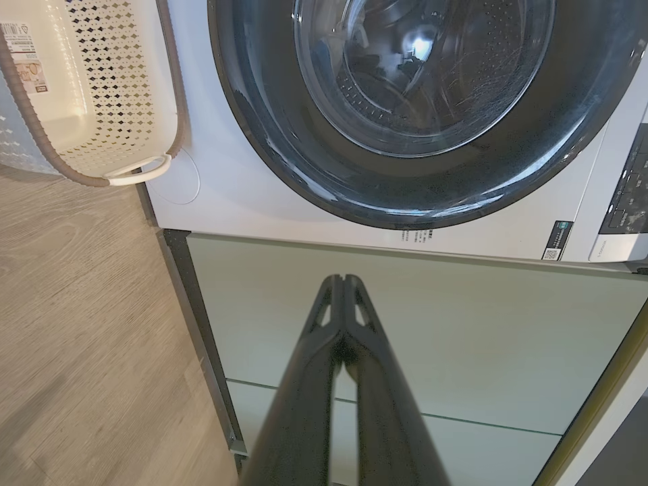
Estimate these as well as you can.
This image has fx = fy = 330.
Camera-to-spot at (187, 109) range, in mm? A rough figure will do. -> Approx. 491 mm.
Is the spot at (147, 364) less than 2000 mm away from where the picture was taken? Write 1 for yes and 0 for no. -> 1
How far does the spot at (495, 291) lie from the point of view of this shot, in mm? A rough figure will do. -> Approx. 501 mm.
